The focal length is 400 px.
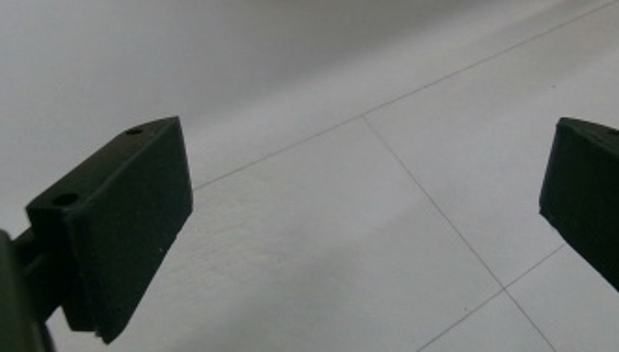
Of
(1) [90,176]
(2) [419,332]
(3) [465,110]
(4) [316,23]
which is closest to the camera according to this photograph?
(1) [90,176]

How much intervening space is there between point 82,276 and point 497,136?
166 millimetres

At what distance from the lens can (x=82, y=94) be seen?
19.0 centimetres

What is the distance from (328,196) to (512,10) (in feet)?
0.547

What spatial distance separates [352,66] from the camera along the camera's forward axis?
0.654 feet

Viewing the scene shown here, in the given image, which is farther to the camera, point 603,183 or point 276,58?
point 276,58

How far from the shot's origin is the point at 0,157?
170 millimetres

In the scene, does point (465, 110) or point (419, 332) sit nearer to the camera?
point (419, 332)

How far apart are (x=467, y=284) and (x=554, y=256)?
1.47 inches

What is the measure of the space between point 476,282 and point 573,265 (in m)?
0.039

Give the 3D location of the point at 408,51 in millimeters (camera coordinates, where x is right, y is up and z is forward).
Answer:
(52, 65, 206)

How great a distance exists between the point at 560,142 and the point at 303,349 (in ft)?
0.311

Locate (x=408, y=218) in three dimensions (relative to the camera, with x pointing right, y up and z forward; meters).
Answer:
(0.038, -0.016, 0.153)

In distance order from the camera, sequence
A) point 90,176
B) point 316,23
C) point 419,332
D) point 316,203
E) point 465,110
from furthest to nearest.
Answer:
point 316,23 > point 465,110 > point 316,203 > point 419,332 > point 90,176

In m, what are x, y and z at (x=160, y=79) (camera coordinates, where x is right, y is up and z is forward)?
(-0.069, 0.045, 0.195)

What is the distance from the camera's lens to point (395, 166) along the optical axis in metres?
0.167

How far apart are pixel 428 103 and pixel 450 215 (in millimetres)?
59

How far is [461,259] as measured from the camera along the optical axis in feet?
0.472

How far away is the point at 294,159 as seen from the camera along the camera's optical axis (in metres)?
0.168

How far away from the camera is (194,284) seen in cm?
14.0

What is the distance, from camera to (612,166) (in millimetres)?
73

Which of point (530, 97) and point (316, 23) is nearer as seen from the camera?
point (530, 97)

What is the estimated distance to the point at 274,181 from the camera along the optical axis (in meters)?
0.163
